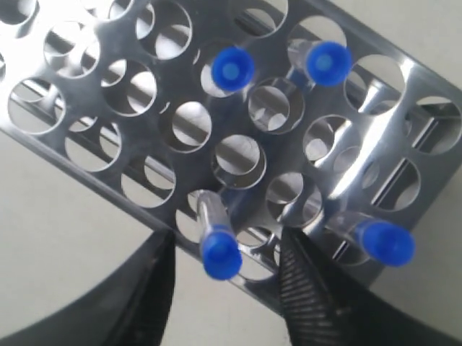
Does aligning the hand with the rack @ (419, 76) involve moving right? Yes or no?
Yes.

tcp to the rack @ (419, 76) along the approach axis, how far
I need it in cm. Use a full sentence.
Projected onto the approach axis, the distance from the fingertips to the rack @ (419, 76) comes to 3.1 centimeters.

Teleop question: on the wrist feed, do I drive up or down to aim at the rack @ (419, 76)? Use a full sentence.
Pointing the TCP at the rack @ (419, 76) means moving it in the image up.

